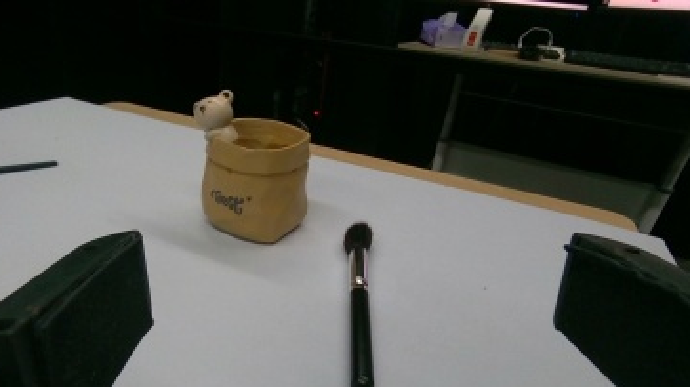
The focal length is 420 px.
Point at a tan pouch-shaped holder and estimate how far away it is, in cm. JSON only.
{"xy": [254, 180], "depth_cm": 29.2}
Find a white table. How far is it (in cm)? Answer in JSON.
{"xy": [225, 380], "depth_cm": 20.8}
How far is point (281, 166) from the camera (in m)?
0.292
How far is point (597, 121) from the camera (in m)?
1.408
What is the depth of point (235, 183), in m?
0.298
